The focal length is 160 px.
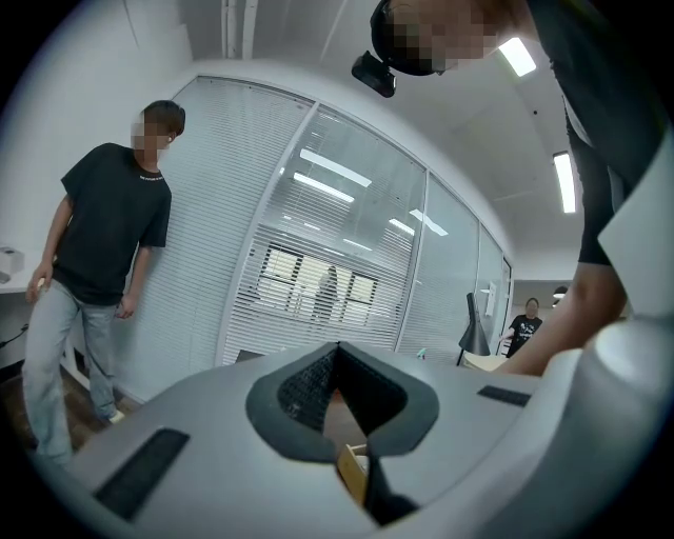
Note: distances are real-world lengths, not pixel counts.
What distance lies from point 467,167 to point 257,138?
2.357 metres

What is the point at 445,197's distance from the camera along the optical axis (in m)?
1.265

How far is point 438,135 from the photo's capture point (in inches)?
52.81

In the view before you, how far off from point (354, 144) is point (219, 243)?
1.043 meters

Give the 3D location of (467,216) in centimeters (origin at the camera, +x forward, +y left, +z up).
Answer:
(140.1, -141.1, 55.7)

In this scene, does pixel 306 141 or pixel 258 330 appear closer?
pixel 258 330

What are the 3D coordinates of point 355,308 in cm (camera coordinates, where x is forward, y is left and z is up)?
(90.7, -10.7, -24.3)

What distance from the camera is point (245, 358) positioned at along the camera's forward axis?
0.547m

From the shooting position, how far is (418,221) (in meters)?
1.106

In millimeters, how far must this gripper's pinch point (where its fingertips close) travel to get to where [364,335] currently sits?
905

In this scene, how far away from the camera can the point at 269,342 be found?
73.7 cm

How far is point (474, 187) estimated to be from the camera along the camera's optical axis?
154.4cm

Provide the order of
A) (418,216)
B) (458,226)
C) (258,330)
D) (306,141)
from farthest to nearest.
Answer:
(458,226)
(418,216)
(306,141)
(258,330)

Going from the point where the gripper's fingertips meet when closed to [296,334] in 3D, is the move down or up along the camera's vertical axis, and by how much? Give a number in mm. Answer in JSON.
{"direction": "down", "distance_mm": 300}

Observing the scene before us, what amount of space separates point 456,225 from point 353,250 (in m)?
1.170

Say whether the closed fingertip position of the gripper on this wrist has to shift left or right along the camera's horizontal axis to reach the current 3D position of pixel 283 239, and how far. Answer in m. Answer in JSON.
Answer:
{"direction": "left", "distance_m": 0.280}

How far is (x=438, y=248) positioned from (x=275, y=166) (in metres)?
1.308

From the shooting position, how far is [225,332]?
65.9 cm

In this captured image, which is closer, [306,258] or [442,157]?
[306,258]

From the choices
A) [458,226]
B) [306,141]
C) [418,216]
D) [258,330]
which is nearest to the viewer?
[258,330]

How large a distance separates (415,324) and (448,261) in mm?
633

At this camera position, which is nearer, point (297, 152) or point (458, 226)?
point (297, 152)

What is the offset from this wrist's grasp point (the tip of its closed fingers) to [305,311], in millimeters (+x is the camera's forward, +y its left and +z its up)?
(701, 171, -177)

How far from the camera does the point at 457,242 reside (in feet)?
4.240

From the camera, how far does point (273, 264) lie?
30.03 inches

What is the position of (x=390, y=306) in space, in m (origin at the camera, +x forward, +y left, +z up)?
(0.995, -0.348, -0.259)

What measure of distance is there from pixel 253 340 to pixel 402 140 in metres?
1.820
